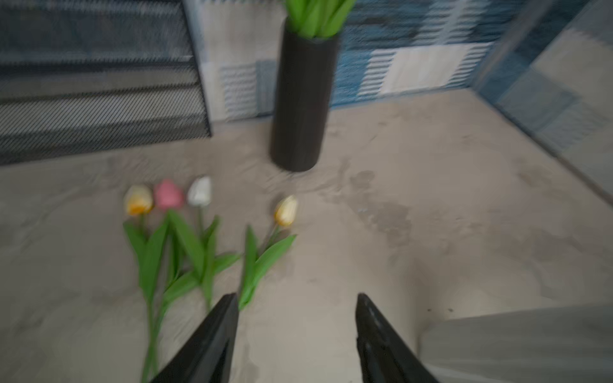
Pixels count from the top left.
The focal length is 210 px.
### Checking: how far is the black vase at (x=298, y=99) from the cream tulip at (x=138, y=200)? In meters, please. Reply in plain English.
The distance of the black vase at (x=298, y=99) from the cream tulip at (x=138, y=200) is about 0.264 meters.

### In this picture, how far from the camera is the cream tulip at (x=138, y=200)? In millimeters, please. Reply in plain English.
In this image, the depth of the cream tulip at (x=138, y=200) is roughly 310 millimeters.

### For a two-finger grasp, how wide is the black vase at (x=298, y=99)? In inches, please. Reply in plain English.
The black vase at (x=298, y=99) measures 3.0 inches across.

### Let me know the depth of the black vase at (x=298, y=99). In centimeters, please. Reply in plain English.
From the viewpoint of this photo, the black vase at (x=298, y=99) is 28.7 centimeters away.

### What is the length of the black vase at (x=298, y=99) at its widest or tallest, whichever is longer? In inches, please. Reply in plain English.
The longest side of the black vase at (x=298, y=99) is approximately 7.9 inches.

